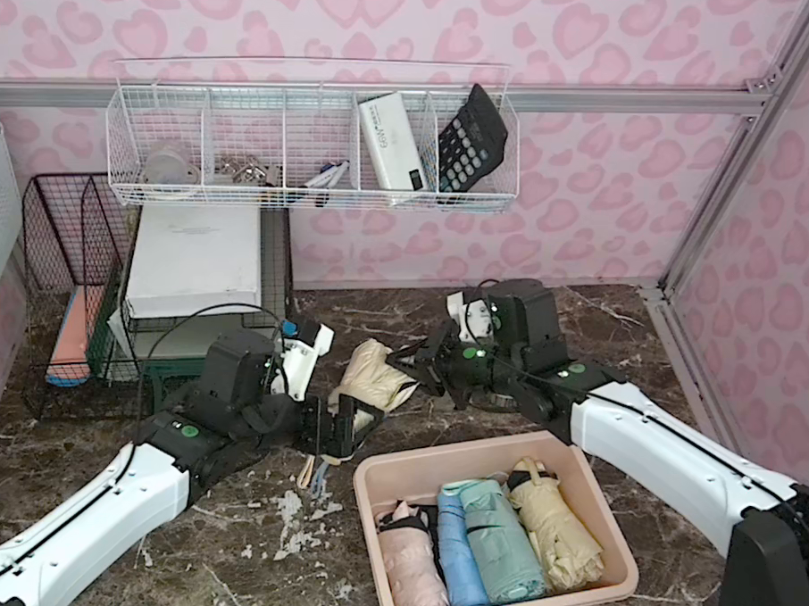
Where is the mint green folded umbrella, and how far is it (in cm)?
(507, 567), 76.8 cm
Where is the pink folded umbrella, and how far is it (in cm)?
(418, 575), 81.6 cm
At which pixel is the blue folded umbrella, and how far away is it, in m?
(466, 591), 0.793 m
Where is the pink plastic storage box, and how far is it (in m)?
(478, 531), 0.823 m
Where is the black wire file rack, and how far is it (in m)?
(100, 336), 1.078 m
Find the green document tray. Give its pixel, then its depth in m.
(187, 346), 0.633 m
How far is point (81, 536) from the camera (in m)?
0.49
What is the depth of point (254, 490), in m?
0.98
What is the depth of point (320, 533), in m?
0.93
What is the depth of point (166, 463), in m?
0.57
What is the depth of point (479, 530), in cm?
82.1
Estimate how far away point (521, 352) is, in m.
0.68
